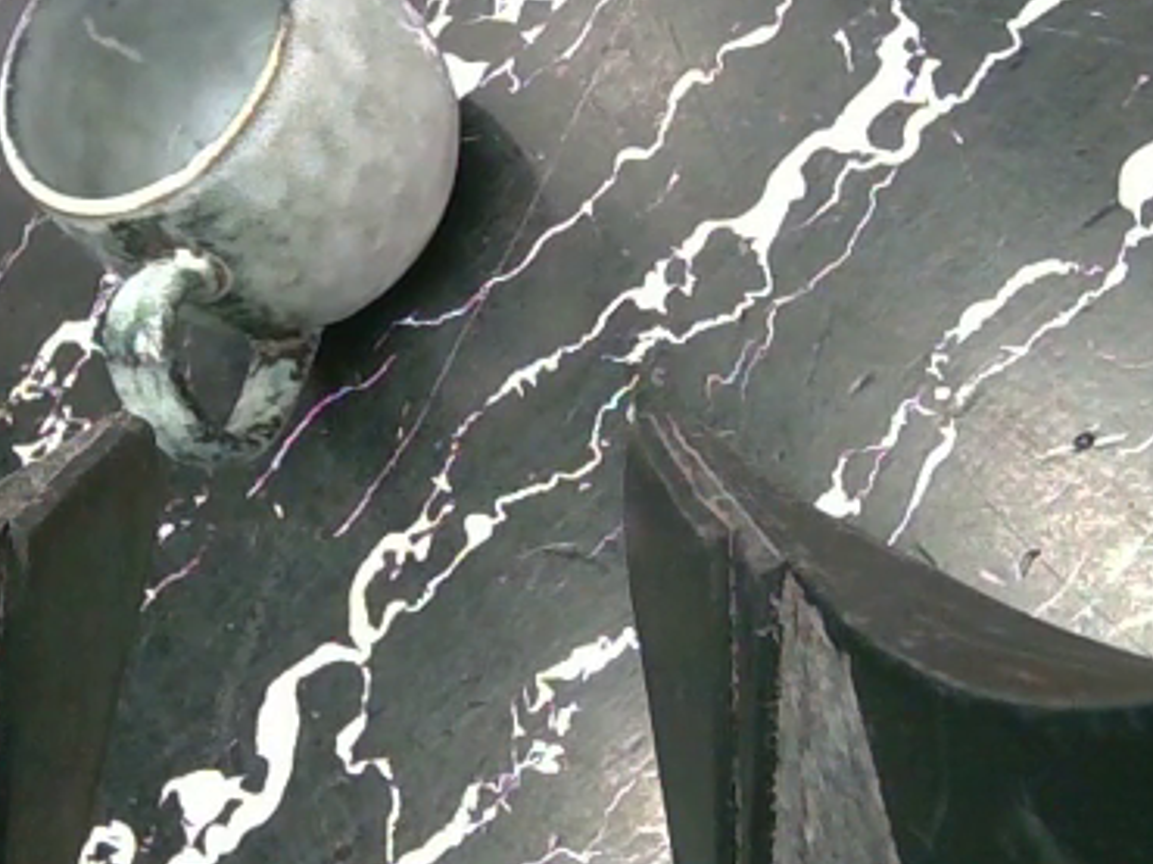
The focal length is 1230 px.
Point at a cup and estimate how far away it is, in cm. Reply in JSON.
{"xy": [291, 132], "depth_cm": 25.3}
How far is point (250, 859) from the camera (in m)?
0.29
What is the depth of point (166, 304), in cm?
25.4
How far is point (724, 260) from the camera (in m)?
0.28
